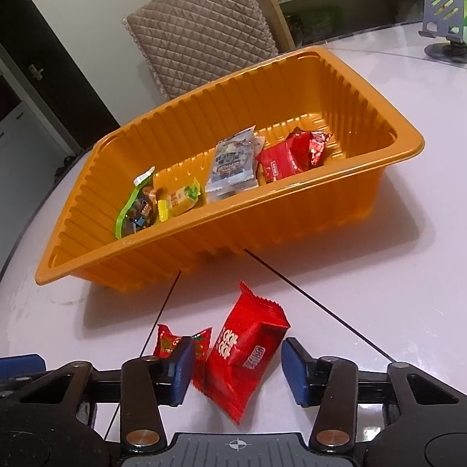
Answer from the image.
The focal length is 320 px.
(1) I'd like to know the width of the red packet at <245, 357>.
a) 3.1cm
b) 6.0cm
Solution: a)
